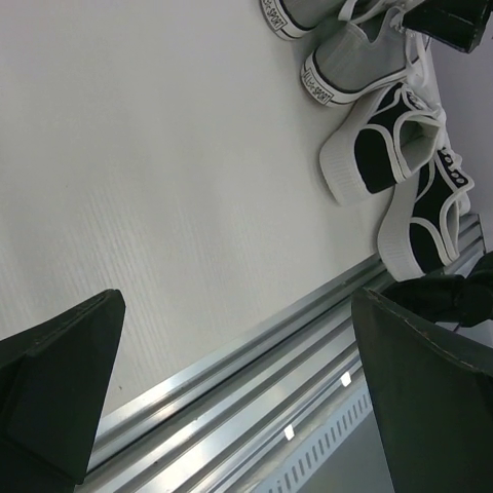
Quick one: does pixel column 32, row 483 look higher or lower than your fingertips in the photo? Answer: Pixel column 32, row 483 is lower in the photo.
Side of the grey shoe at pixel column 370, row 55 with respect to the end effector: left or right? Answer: Looks like right.
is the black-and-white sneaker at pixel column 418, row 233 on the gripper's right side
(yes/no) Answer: Yes
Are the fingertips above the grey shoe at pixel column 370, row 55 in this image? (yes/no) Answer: No.
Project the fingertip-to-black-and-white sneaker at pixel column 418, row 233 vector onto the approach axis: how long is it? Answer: About 23.7 cm.
